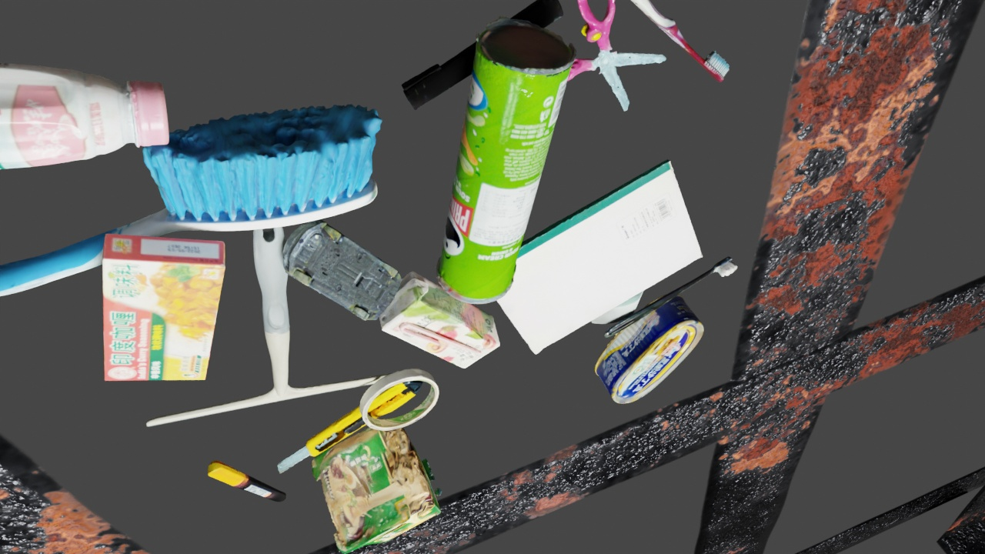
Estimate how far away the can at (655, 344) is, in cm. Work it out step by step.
Edge pixels: (604, 385), (696, 315)
Physical size across the view ≈ 14.0 cm
Apparent size = √((696 − 604)² + (385 − 315)²) = 116 px
Focal length ≈ 710 px
Distance from the camera = focal length × physical size ÷ apparent size = 710 × 14.0 ÷ 116 = 85.7 cm
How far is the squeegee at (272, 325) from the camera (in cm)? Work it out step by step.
Edge pixels: (145, 422), (378, 378)
Physical size across the view ≈ 21.0 cm
Apparent size = √((378 − 145)² + (422 − 378)²) = 237 px
Distance from the camera = focal length × physical size ÷ apparent size = 710 × 21.0 ÷ 237 = 62.9 cm
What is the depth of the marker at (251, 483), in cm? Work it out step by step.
Edge pixels: (208, 465), (283, 501)
Physical size across the view ≈ 9.2 cm
Apparent size = √((283 − 208)² + (501 − 465)²) = 83 px
Distance from the camera = focal length × physical size ÷ apparent size = 710 × 9.2 ÷ 83 = 78.7 cm
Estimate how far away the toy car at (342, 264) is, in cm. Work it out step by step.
Edge pixels: (289, 236), (390, 303)
Physical size across the view ≈ 10.4 cm
Apparent size = √((390 − 289)² + (303 − 236)²) = 121 px
Distance from the camera = focal length × physical size ÷ apparent size = 710 × 10.4 ÷ 121 = 61.0 cm
